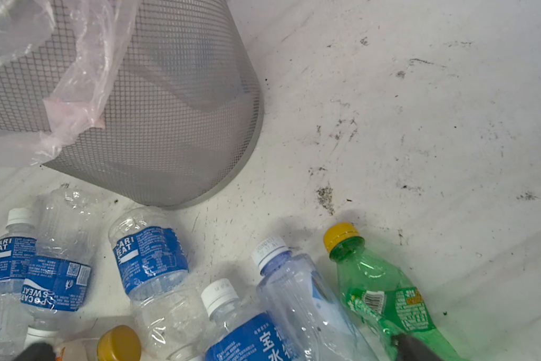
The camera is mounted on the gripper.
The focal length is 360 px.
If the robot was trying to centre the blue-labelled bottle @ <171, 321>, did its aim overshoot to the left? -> no
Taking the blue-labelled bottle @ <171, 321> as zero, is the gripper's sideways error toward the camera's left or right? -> right
